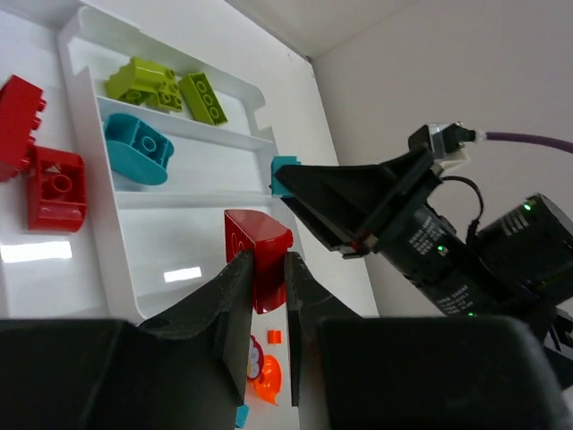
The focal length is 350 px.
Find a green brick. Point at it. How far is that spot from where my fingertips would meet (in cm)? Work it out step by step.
Where the fingertips would meet: pixel (274, 258), depth ≈ 14.9 cm
Green brick: pixel (195, 89), depth ≈ 39.1 cm
Forward = object depth − fingertip depth = 39.1 − 14.9 = 24.2 cm
Right of the fingertips ≈ -9.8 cm
Down from the fingertips ≈ -16.3 cm
Straight-line distance = √(forward² + right² + down²) = √(24.2² + (-9.8)² + (-16.3)²) = 30.8 cm
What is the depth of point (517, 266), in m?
0.26
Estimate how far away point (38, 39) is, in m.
0.28
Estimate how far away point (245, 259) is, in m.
0.13
